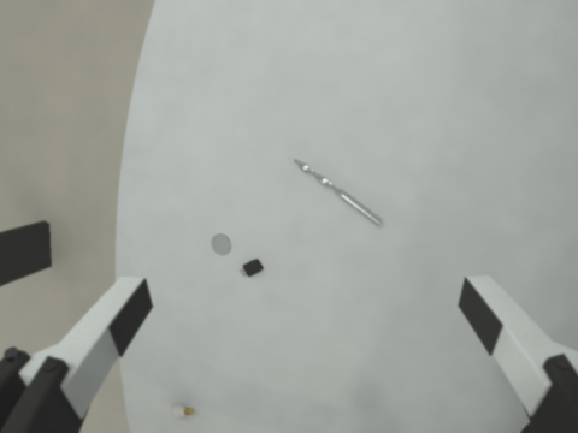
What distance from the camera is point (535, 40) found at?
22.3 centimetres

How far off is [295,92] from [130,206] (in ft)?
0.808

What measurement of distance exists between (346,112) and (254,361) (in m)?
0.298

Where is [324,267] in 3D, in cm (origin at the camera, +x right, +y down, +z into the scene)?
(3.5, 5.1, 32.9)

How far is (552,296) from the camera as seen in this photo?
0.261 metres

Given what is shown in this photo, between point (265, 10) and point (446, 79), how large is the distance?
19.0 centimetres

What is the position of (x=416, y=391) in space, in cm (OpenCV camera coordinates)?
(14.0, 19.8, 32.4)

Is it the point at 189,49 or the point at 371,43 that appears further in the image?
the point at 189,49

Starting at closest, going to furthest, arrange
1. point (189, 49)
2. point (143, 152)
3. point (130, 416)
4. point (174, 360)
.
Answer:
1. point (189, 49)
2. point (143, 152)
3. point (174, 360)
4. point (130, 416)

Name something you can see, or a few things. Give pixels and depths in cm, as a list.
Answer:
- coin (220, 244): 35.7 cm
- plug (252, 268): 34.5 cm

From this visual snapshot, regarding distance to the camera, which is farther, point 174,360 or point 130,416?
point 130,416

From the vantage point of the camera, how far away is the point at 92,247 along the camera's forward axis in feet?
4.389

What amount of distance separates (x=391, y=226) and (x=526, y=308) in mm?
170

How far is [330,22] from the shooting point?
0.281 m

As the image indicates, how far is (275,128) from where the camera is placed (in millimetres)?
317

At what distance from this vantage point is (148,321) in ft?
1.381

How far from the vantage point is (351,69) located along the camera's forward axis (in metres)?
0.285

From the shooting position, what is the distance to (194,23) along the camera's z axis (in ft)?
1.057
